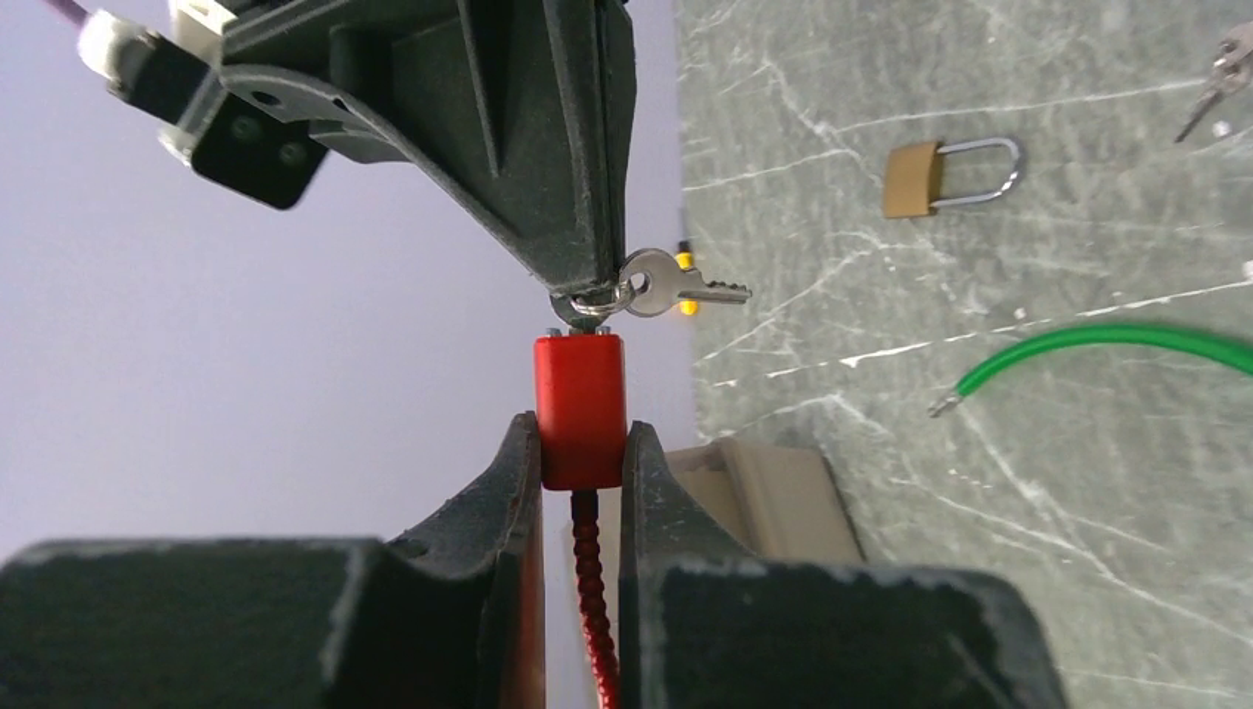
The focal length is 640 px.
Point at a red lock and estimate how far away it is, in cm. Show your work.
Position in the image: (581, 380)
Edges: (577, 336), (585, 490)
Size in the image = √((585 - 577)² + (490 - 336)²) = 154 px
Physical size ≈ 3.0 cm
Distance = focal length × physical size / size in the image = 640 × 3.0 / 154 = 12.5 cm
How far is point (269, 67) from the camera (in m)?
0.158
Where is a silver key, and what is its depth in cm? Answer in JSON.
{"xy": [667, 284], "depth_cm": 13.5}
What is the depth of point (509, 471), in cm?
10.7
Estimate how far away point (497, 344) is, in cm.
74.8
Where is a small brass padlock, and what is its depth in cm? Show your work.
Position in the image: (915, 161)
Edges: (885, 182), (1019, 173)
Size in the image = √((1019 - 885)² + (182 - 173)²) = 134 px
Physical size ≈ 10.4 cm
Distance = focal length × physical size / size in the image = 640 × 10.4 / 134 = 49.7 cm
